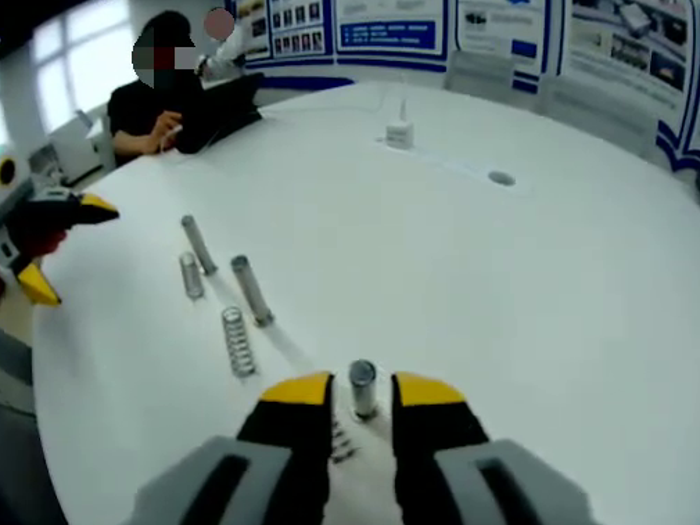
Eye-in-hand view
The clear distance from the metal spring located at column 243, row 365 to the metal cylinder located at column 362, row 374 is 7.0 cm.
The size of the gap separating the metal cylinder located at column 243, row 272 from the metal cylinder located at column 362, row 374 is 8.7 cm.
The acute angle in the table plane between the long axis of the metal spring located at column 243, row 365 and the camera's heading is 21°.
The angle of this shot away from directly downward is 47°.
